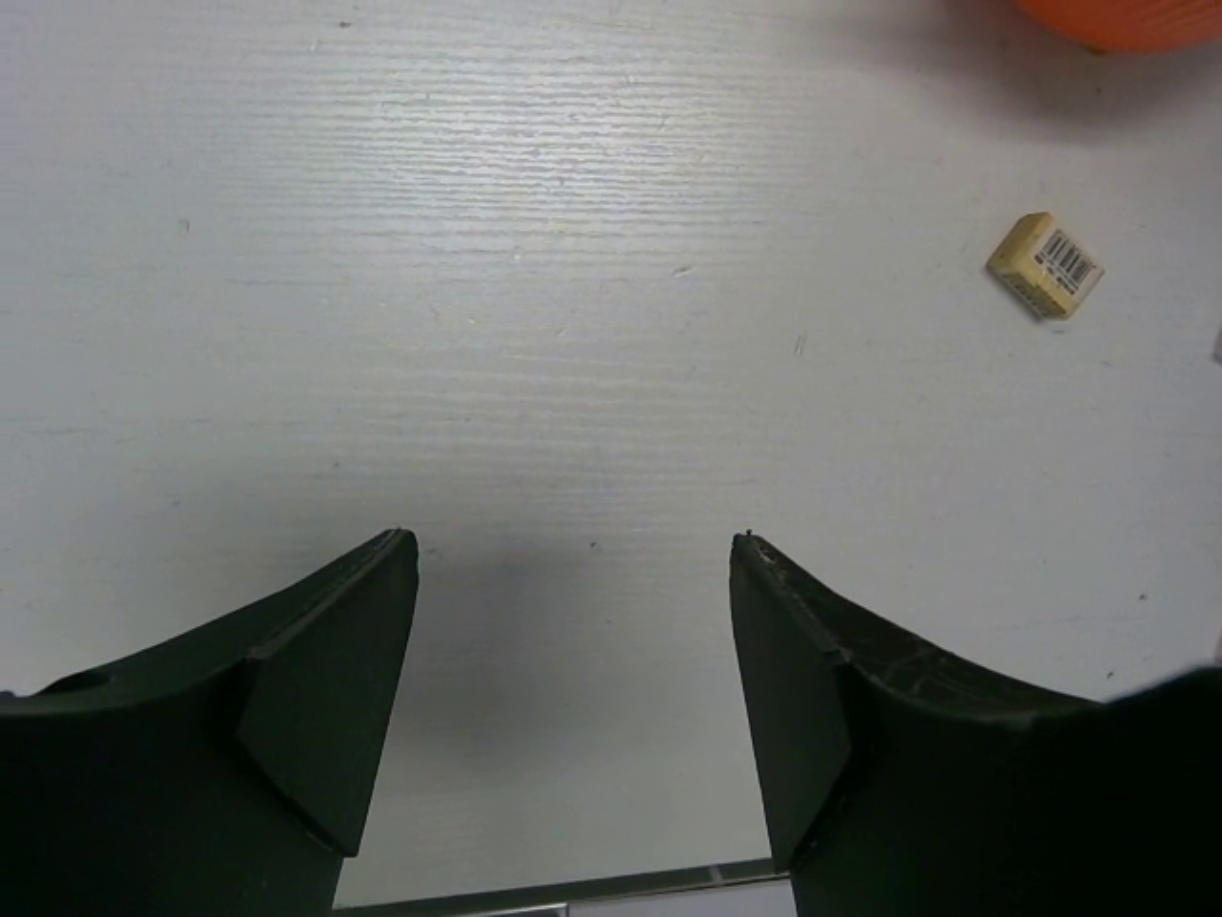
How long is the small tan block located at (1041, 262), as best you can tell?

About 3.5 centimetres.

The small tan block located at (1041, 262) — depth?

About 25.4 centimetres.

